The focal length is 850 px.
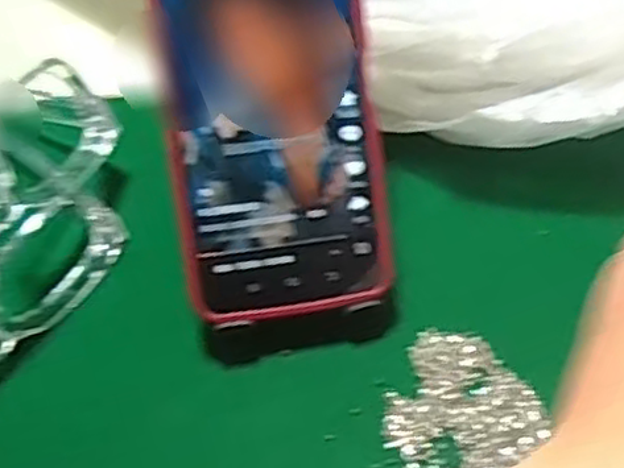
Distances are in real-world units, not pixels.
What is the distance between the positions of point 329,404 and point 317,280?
0.049 m

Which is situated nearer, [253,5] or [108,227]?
[253,5]

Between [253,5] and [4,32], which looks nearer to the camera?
[253,5]

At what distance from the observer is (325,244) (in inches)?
13.30

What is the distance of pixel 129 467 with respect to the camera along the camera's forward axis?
333 millimetres

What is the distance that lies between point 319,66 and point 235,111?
37mm

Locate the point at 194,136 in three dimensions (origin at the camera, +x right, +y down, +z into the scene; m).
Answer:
(-0.045, -0.037, 0.327)

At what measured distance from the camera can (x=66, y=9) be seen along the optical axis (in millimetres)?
461

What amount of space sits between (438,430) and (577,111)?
144 mm

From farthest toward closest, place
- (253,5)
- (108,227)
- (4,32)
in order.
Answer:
(4,32) → (108,227) → (253,5)

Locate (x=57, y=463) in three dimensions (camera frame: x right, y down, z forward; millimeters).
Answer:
(-98, 89, 336)

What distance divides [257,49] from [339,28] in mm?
33

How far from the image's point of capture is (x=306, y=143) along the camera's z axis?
33.1 centimetres

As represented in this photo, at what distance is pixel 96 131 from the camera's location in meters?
0.374

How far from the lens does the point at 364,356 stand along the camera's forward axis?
1.138 feet

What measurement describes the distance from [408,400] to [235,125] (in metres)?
0.128

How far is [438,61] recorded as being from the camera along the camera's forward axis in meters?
0.367

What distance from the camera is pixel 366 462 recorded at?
12.74 inches

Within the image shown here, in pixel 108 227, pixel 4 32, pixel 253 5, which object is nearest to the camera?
pixel 253 5

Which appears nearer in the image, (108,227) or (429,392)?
(429,392)

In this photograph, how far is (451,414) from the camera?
334 mm

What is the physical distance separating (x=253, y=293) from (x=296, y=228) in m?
0.031

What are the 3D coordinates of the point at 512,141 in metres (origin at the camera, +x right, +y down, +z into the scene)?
(0.088, -0.041, 0.368)
